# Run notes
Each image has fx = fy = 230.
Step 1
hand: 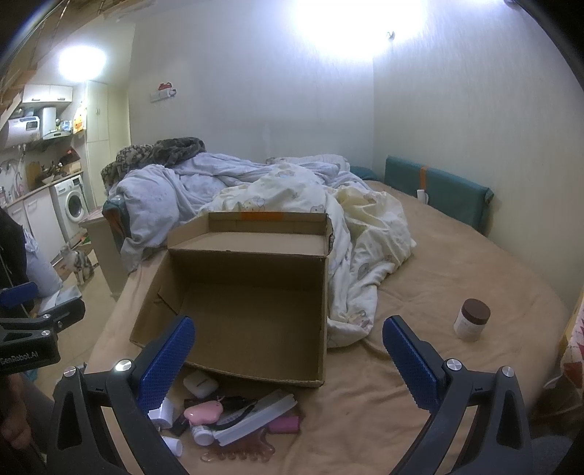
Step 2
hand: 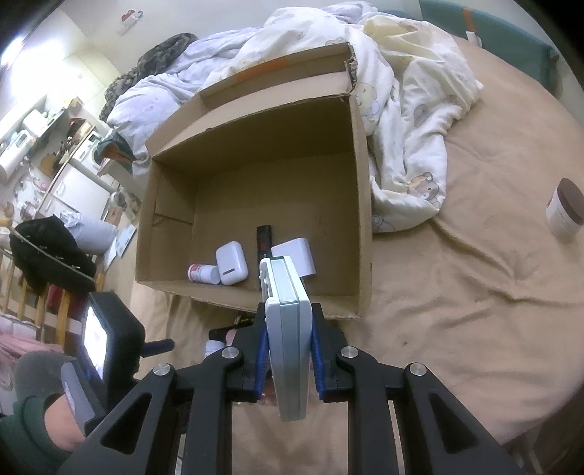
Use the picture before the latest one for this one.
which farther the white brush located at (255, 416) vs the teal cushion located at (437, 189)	The teal cushion.
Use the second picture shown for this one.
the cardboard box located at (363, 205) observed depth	15 cm.
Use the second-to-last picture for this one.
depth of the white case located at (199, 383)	28 cm.
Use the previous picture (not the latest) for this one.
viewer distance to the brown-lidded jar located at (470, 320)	32 cm.
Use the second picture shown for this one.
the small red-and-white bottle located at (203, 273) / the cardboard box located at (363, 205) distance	24 cm.
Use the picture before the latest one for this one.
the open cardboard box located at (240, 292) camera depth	43 cm.
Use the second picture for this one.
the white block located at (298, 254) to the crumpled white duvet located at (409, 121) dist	26 cm.
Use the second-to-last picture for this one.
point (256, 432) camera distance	23 cm.
